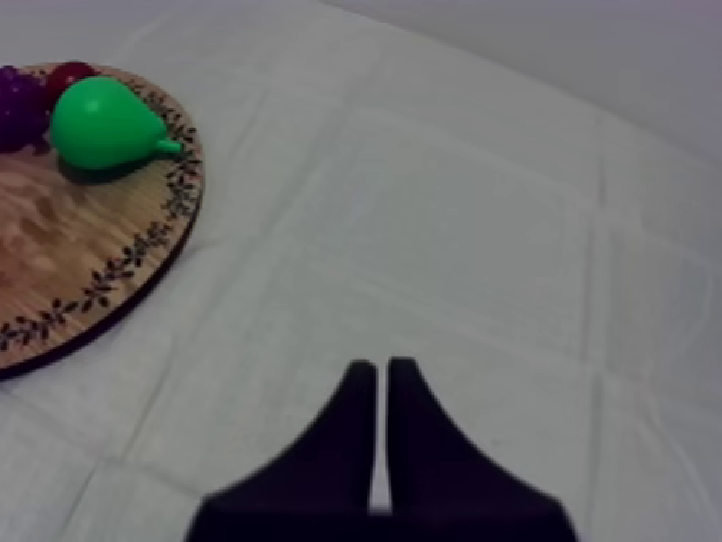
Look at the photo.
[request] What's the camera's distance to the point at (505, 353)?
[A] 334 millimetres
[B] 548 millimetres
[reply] A
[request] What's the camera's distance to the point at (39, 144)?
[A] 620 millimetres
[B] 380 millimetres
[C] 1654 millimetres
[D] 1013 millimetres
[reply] B
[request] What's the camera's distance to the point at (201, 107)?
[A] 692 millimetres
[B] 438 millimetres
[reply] B
